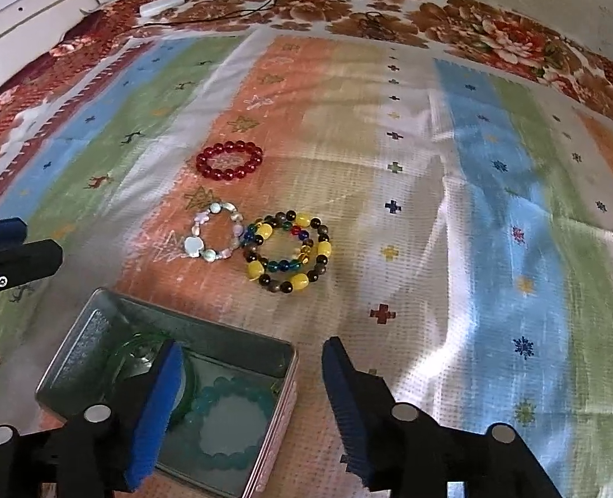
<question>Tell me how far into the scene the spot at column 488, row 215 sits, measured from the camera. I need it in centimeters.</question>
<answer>31.7 centimeters</answer>
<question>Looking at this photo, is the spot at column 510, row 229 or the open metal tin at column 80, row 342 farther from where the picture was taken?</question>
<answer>the spot at column 510, row 229</answer>
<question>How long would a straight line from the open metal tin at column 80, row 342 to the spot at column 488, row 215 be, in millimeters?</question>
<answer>371 millimeters</answer>
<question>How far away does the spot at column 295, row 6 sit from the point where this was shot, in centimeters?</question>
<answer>71.0 centimeters</answer>
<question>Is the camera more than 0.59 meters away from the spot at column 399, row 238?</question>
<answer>nope</answer>
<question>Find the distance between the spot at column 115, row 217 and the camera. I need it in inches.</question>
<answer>12.4 inches</answer>
